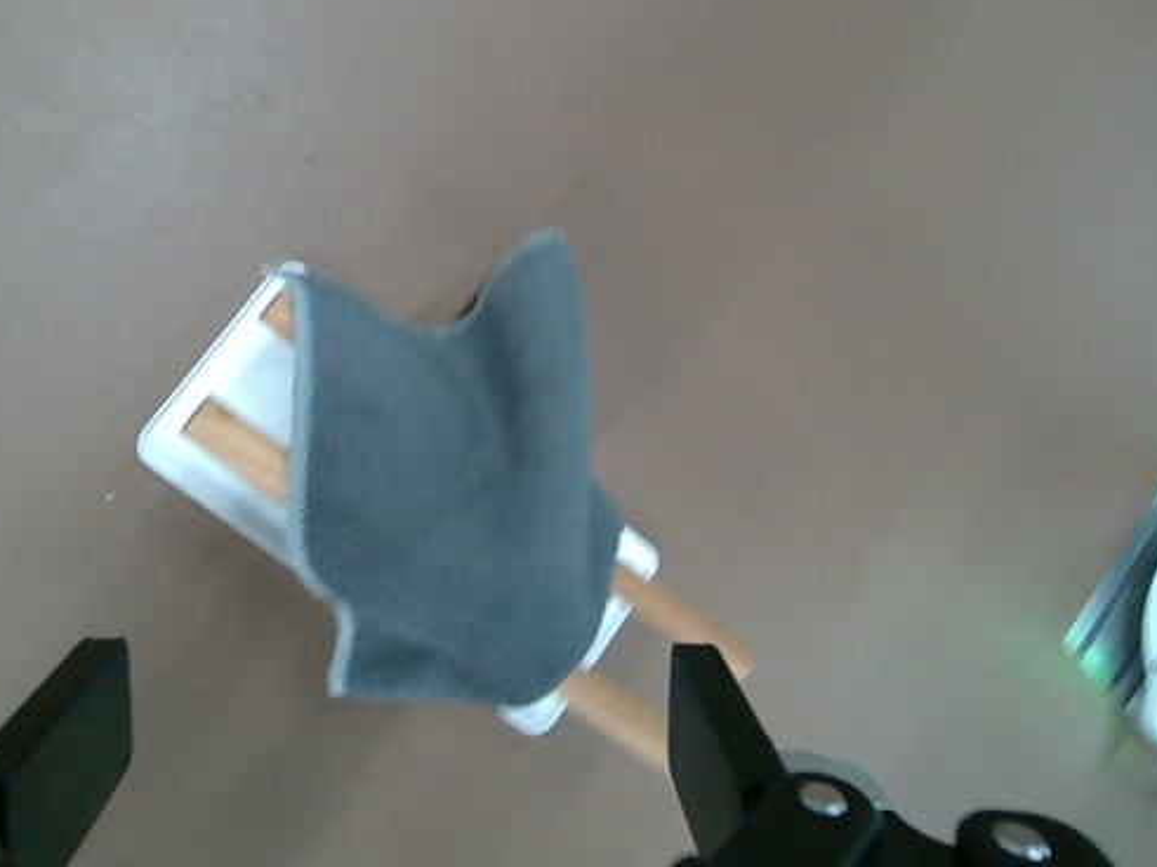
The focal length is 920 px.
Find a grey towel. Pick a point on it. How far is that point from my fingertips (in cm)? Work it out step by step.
Where the fingertips would meet: at (404, 657), depth: about 16.4 cm
Grey towel: at (451, 524), depth: about 29.3 cm
Forward = object depth - fingertip depth = 29.3 - 16.4 = 12.9 cm
Right of the fingertips: about 0.7 cm
Down from the fingertips: about 0.6 cm
Total distance = sqrt(forward^2 + right^2 + down^2) = sqrt(12.9^2 + 0.7^2 + 0.6^2) = 12.9 cm
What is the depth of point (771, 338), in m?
0.479
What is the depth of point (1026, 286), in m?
0.537
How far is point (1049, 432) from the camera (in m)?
0.548
